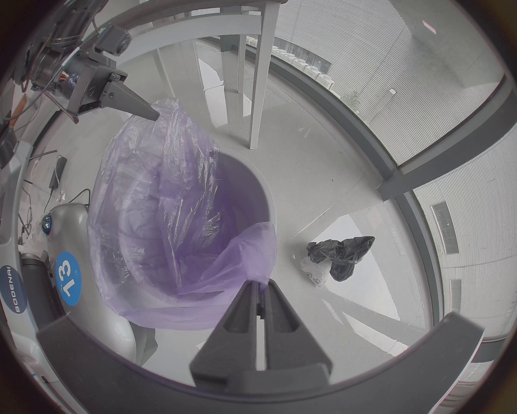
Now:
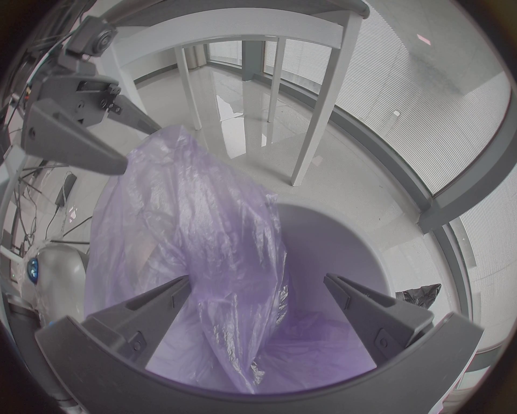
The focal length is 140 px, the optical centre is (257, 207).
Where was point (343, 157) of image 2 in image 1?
[307, 125]
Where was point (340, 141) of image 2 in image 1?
[309, 111]
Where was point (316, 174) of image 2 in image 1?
[276, 139]
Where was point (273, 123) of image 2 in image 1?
[246, 93]
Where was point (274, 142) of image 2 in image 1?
[243, 111]
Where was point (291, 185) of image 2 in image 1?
[248, 148]
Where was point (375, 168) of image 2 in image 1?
[340, 137]
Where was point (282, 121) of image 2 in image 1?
[255, 92]
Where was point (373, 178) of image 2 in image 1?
[334, 145]
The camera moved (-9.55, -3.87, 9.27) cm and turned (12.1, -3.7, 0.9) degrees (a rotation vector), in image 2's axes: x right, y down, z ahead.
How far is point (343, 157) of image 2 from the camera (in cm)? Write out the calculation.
In image 1: (307, 125)
Lens distortion: too large to triangulate
Estimated depth ≈ 48.9 cm
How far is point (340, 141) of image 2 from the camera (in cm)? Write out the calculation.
In image 1: (309, 111)
Lens distortion: too large to triangulate
Estimated depth ≈ 53.9 cm
